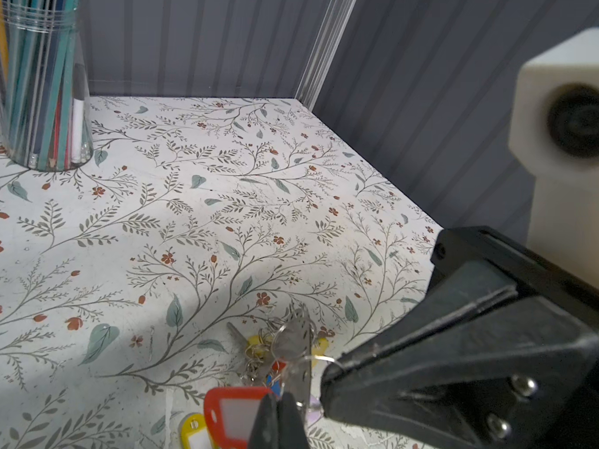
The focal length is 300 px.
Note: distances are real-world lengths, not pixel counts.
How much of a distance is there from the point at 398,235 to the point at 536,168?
0.414 metres

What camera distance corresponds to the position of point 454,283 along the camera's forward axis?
121 mm

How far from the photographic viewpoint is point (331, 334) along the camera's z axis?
1.041 feet

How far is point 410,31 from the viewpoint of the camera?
605mm

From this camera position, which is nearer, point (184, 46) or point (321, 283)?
point (321, 283)

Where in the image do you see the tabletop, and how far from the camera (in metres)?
(89,260), 0.262 metres

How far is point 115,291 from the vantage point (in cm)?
25.2

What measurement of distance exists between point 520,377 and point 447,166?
0.567 metres

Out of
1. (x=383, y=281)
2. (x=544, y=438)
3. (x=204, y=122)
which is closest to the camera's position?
(x=544, y=438)

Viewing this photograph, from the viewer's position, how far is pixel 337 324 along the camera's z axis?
0.329m

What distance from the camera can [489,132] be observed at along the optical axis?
0.551 m

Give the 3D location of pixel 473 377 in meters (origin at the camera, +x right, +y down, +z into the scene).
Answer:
(0.055, 0.046, 0.098)

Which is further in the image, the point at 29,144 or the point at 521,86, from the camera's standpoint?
the point at 29,144

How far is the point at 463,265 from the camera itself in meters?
0.128

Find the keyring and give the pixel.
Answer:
(298, 343)

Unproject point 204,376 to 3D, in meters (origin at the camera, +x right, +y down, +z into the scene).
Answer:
(-0.080, 0.118, 0.236)

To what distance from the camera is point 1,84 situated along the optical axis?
258 mm

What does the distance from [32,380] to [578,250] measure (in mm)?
308

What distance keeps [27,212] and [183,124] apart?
26.1cm
